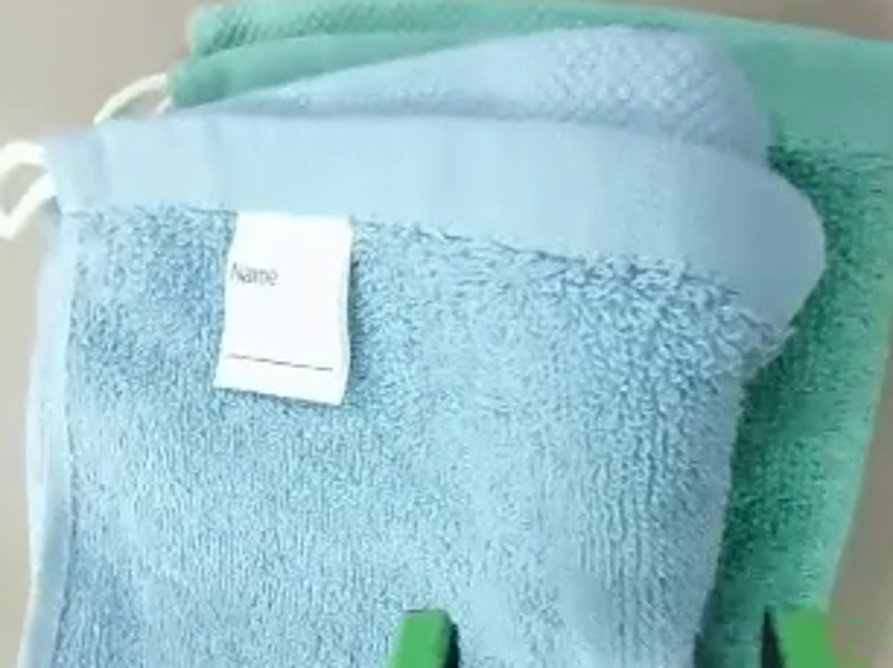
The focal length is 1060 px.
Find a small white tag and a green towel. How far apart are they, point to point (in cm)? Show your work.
Small white tag: at (284, 307), depth ≈ 18.7 cm
Green towel: at (847, 301), depth ≈ 18.2 cm
Difference across the image ≈ 10.1 cm
Depth difference = 18.7 − 18.2 = 0.5 cm
Distance = √(difference across the image² + depth difference²) = √(10.1² + 0.5²) = 10.1 cm
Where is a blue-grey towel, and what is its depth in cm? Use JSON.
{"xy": [392, 538], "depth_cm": 18.7}
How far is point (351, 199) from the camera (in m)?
0.18
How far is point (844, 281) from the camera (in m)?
0.18
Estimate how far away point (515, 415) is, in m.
0.17
